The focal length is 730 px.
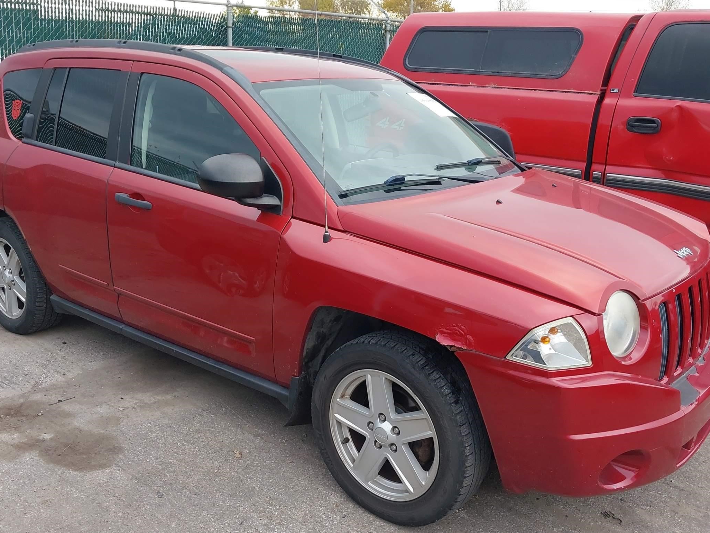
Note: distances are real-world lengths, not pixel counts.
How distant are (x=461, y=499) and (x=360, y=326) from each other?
2.72 feet

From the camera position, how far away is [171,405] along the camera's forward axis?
12.8ft

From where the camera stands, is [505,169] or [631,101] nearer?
[505,169]

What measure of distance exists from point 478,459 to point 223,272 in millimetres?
1390

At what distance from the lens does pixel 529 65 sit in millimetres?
6333

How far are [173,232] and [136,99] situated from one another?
0.78m

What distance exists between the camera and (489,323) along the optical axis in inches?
99.0

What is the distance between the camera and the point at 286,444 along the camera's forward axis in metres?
3.55

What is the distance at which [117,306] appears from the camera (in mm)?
3953

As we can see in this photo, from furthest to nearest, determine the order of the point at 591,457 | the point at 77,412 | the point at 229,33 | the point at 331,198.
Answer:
the point at 229,33, the point at 77,412, the point at 331,198, the point at 591,457

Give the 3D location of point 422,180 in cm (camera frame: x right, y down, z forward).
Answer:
(31, -39, 338)

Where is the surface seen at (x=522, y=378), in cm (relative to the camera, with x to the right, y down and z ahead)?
(56, 37, 247)

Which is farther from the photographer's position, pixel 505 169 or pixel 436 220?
pixel 505 169

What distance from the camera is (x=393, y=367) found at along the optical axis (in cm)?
273

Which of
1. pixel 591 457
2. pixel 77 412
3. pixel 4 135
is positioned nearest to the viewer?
pixel 591 457

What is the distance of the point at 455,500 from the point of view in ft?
8.97

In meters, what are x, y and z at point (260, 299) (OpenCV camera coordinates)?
(-0.41, 0.14, 3.19)

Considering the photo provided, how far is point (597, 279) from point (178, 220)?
190 cm

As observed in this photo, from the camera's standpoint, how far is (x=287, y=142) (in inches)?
126

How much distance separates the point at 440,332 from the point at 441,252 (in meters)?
0.31

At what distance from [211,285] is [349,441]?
3.16ft

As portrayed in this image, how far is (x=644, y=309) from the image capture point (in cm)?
263
